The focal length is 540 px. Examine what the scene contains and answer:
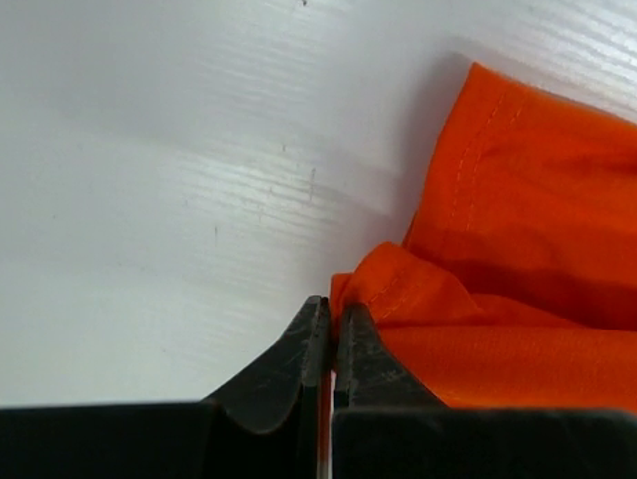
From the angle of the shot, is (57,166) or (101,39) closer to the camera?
(101,39)

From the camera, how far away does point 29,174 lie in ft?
0.655

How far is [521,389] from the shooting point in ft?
0.514

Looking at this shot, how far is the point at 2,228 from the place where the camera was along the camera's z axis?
211 mm

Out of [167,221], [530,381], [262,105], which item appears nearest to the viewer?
[530,381]

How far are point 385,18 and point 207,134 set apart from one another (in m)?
0.069

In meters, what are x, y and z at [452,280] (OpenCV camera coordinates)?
(0.043, 0.013, 0.171)

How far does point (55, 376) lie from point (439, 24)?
0.211m

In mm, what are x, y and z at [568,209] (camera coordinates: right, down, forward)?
(80, -10, 167)

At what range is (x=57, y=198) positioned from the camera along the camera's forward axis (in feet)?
0.663

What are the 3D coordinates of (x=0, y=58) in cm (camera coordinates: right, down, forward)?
(-10.2, -5.8, 18.2)

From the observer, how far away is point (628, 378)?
158 millimetres

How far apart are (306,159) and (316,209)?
0.018 m

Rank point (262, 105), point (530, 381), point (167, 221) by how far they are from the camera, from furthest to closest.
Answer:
point (167, 221)
point (262, 105)
point (530, 381)

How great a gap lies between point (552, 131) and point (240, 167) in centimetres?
10.2

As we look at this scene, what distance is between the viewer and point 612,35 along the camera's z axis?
15.4cm

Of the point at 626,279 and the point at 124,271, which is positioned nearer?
the point at 626,279

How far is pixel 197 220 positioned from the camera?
199mm

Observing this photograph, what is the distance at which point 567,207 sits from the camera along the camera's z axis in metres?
0.167

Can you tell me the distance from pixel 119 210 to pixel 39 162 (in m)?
0.031

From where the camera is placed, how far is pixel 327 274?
202 millimetres

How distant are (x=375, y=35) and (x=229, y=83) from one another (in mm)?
49

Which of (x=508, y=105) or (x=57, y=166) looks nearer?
(x=508, y=105)
